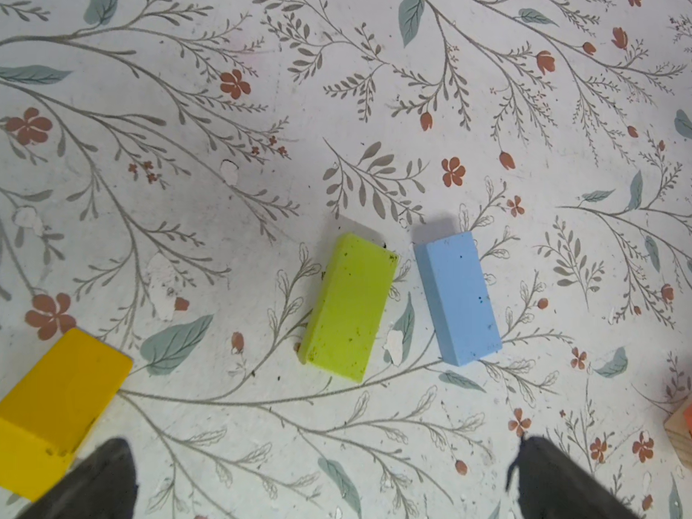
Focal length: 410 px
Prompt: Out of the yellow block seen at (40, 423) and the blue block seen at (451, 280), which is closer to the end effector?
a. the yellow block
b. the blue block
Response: a

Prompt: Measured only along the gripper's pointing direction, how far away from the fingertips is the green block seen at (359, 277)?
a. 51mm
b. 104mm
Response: b

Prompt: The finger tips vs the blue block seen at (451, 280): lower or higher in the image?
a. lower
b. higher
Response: a

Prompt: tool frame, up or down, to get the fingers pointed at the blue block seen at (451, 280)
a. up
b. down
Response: b

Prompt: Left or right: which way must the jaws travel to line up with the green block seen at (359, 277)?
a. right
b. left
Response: a

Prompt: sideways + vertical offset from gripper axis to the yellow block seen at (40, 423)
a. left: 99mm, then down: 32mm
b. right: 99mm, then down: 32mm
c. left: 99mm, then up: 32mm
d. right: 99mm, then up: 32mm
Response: a

